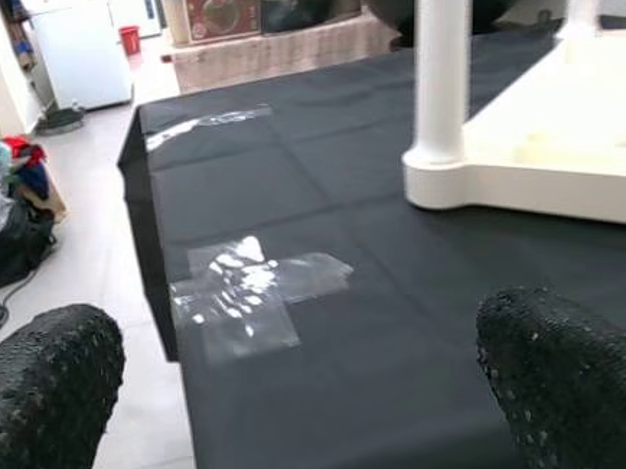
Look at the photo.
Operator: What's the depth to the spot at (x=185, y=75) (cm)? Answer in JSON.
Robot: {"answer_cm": 145.1}
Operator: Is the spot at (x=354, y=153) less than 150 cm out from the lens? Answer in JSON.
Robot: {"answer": true}
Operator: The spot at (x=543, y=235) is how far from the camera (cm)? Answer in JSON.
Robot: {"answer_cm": 40.2}
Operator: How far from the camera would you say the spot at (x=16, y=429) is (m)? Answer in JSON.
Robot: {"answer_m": 0.063}
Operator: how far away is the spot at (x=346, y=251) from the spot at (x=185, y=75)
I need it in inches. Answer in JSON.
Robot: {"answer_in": 45.7}
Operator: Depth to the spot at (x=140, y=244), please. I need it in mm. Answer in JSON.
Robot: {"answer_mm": 1028}
